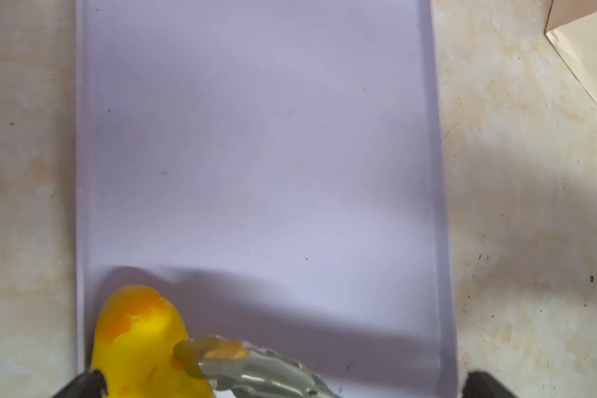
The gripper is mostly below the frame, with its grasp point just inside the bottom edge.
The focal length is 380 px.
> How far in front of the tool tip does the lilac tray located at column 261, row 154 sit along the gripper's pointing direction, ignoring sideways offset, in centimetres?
16.7
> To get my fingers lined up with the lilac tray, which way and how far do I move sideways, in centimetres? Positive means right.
-1.1
